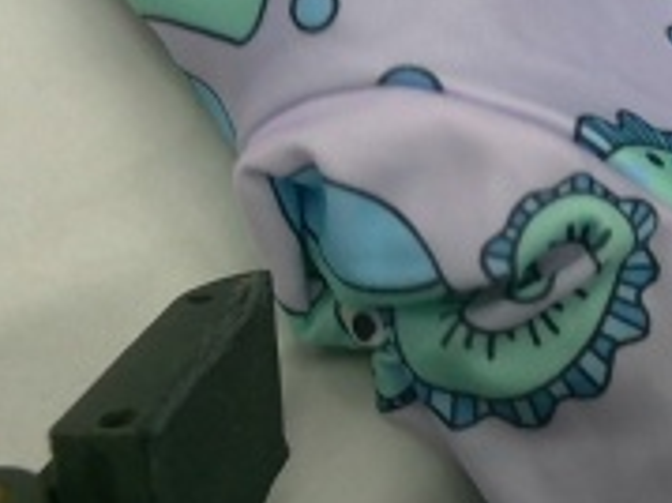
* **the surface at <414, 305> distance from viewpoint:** 93 mm
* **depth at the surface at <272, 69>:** 99 mm
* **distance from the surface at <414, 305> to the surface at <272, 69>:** 33 mm
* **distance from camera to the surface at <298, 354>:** 103 mm
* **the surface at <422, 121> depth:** 91 mm
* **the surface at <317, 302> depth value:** 100 mm
